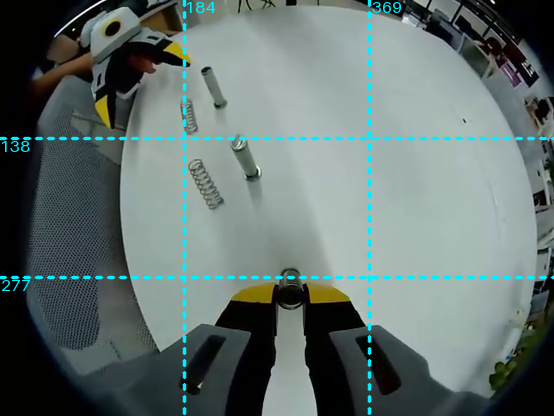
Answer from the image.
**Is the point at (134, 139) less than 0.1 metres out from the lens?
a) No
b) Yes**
a

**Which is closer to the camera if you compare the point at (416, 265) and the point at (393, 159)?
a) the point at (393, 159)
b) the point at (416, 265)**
b

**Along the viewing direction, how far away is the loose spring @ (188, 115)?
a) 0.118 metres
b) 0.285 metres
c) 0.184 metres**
c

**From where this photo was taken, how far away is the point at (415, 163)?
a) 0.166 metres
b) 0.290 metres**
a

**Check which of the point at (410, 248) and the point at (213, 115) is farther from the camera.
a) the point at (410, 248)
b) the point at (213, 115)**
b

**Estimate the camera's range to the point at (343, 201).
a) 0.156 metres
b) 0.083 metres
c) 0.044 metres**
a

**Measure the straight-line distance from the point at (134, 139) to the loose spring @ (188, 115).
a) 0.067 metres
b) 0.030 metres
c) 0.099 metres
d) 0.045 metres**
c

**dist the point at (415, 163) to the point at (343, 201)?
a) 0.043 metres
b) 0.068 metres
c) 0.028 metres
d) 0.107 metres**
d

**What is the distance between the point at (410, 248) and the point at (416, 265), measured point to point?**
0.020 metres

